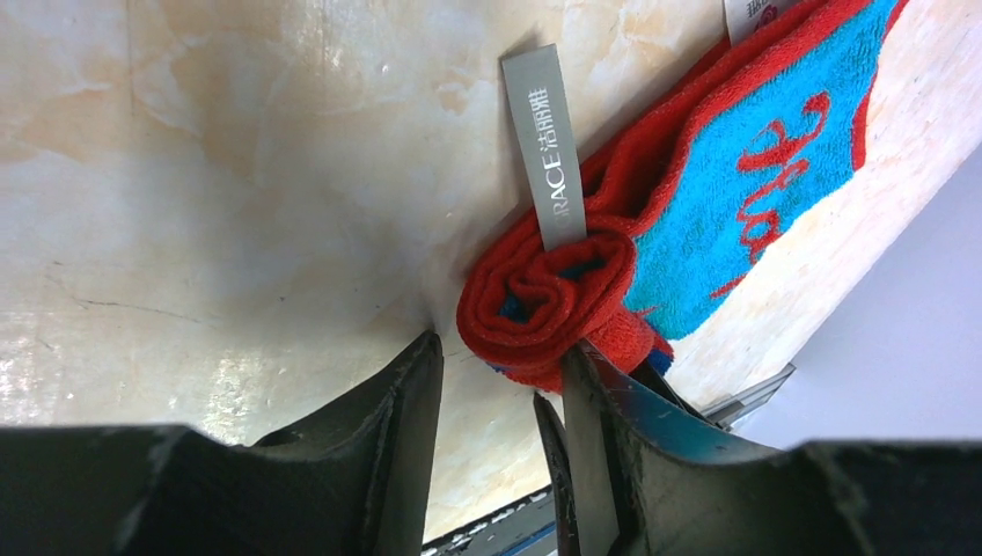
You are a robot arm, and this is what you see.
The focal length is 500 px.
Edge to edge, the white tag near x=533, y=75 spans 14 millimeters.
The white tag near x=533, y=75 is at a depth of 110 millimeters.
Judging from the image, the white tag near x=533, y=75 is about 49 millimeters long.
